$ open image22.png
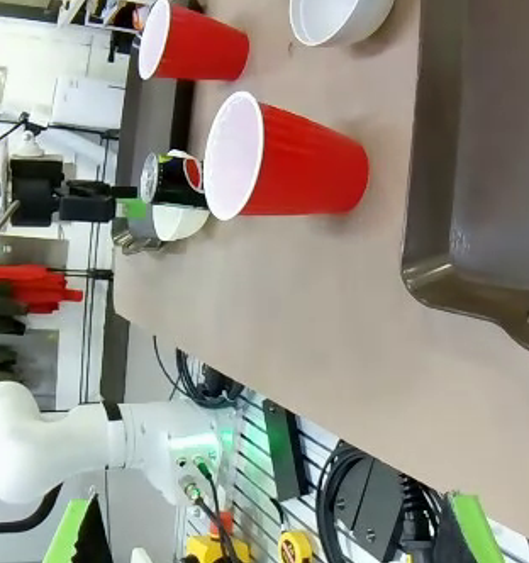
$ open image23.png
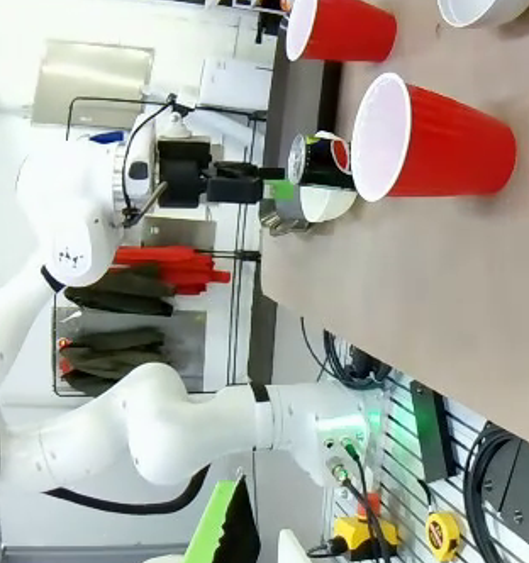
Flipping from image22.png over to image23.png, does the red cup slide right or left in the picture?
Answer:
right
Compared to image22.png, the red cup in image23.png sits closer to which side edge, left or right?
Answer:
right
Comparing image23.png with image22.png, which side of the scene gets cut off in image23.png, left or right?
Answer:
right
